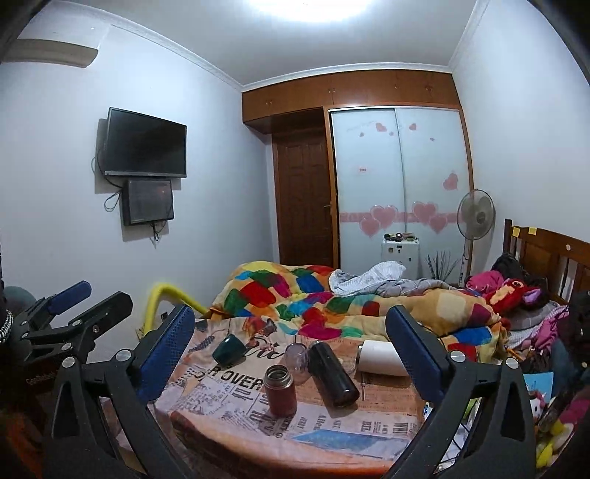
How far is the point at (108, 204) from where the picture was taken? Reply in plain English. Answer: The point at (108, 204) sits 41.1 in from the camera.
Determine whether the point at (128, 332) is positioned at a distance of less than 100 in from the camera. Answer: yes
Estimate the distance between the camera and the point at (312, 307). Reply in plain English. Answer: In this image, the depth of the point at (312, 307) is roughly 40.1 in.
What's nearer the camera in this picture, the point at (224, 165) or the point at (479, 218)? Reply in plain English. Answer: Weighing the point at (224, 165) against the point at (479, 218) for camera distance, the nearer is the point at (479, 218).
